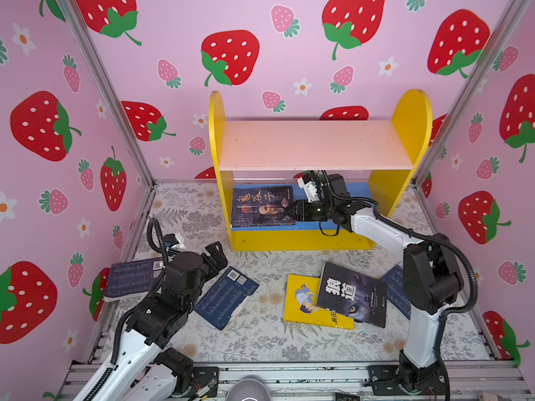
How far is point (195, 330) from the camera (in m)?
0.847
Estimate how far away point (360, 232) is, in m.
0.683
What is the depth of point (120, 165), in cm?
105.7
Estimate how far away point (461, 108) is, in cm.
98.1
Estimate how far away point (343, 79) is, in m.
0.942
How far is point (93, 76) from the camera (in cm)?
88.5
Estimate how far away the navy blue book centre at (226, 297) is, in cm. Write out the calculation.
Physical size ≈ 17.6 cm
Edge pixels: (207, 319), (244, 275)
Size in pixels = sqrt((244 - 207)^2 + (319 - 275)^2) = 57 px
Focal length ≈ 280 px
Distance = focal length * physical size / size in pixels = 280 * 17.6 / 57 = 86.5 cm
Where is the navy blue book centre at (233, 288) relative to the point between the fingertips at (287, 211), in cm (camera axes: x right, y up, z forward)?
-17.7, -25.2, -0.9
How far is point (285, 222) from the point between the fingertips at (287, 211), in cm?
4.3
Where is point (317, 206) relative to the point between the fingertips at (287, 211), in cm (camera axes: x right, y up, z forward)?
8.2, 1.7, -10.5
